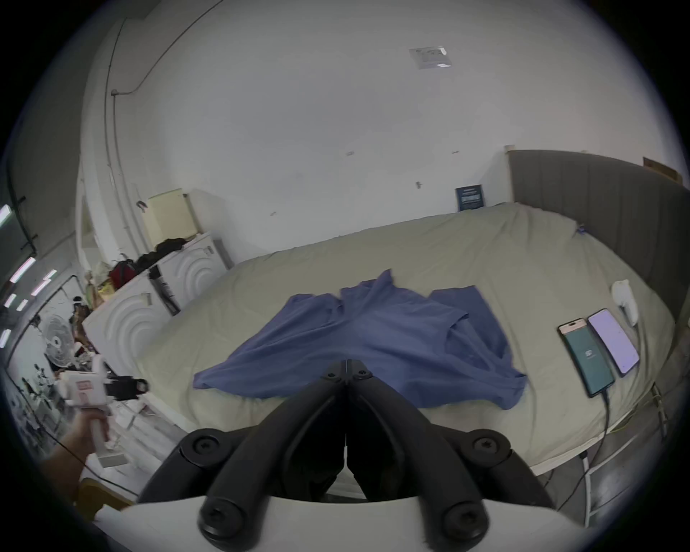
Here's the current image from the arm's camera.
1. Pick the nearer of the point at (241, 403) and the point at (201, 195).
point at (241, 403)
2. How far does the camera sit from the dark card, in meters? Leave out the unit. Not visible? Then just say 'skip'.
1.04
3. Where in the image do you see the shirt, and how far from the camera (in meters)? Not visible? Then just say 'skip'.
(372, 335), 0.42 meters
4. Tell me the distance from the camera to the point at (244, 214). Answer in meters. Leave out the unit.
1.41
